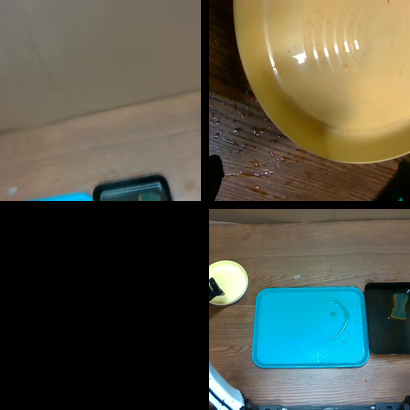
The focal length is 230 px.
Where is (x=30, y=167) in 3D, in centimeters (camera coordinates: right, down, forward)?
(-22.3, 21.7, 72.0)

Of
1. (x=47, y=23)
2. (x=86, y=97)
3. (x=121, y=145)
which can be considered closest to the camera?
(x=47, y=23)

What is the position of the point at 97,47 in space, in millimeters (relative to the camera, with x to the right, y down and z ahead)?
(-8, -160, 678)

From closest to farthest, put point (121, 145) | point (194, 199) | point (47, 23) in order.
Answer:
point (194, 199) < point (47, 23) < point (121, 145)

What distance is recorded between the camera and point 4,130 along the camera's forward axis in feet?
2.867

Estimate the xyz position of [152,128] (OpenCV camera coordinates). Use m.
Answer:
(0.167, 0.090, 0.729)

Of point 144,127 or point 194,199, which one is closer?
point 194,199

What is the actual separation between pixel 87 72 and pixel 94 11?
193 mm

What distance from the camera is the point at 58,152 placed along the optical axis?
2.435ft

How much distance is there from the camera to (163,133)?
0.700 m

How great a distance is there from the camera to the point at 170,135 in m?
0.693

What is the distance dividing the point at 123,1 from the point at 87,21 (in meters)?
0.109

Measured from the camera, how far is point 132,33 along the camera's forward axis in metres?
0.659

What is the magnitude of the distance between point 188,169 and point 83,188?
29.1 centimetres

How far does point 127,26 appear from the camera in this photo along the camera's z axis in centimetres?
64.4

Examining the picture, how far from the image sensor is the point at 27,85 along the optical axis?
0.747m

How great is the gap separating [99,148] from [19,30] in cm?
42.0

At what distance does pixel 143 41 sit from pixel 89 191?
0.460 metres

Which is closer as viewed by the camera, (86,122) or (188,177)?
(188,177)

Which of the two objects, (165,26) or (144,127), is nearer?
(165,26)

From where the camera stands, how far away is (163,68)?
29.51 inches

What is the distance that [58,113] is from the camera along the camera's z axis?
838 mm

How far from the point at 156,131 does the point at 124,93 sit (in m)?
0.180
